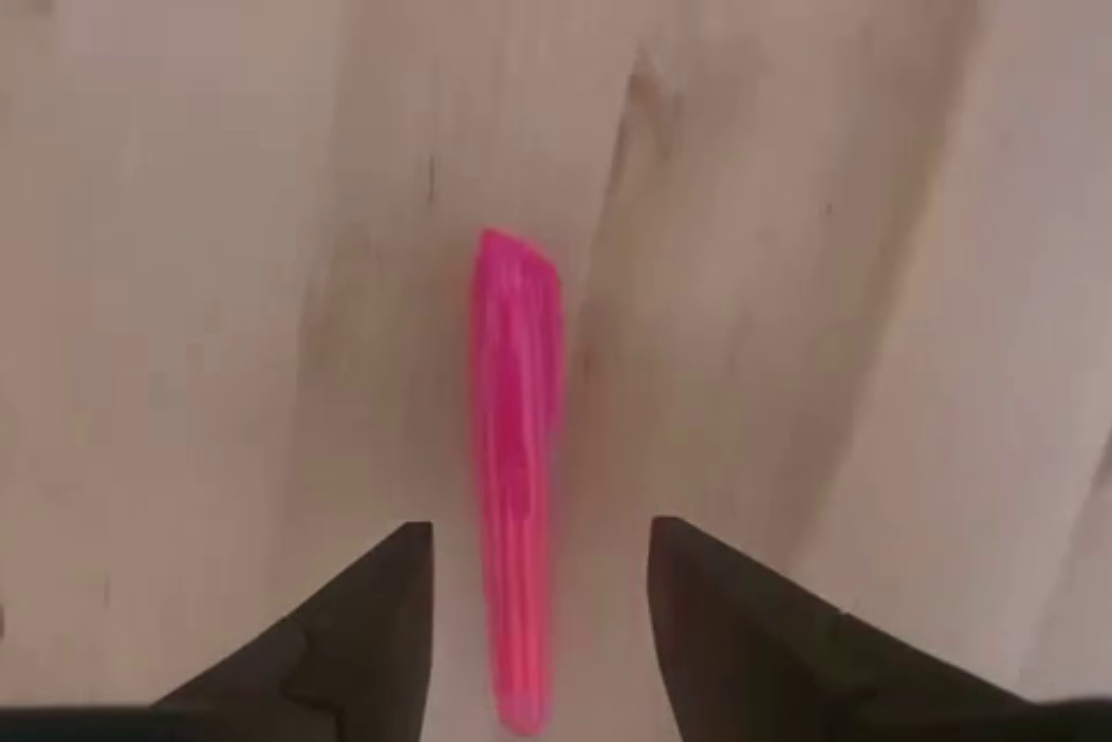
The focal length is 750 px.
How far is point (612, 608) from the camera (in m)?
0.138
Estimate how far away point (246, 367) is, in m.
0.133
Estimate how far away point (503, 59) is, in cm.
12.0
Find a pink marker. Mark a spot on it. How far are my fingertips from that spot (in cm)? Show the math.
Where the fingertips would meet: at (546, 551), depth ≈ 10.9 cm
Pink marker: at (517, 464), depth ≈ 12.4 cm
Forward = object depth - fingertip depth = 12.4 - 10.9 = 1.5 cm
Right of the fingertips ≈ -0.3 cm
Down from the fingertips ≈ -1.2 cm
Total distance = √(forward² + right² + down²) = √(1.5² + (-0.3)² + (-1.2)²) = 1.9 cm
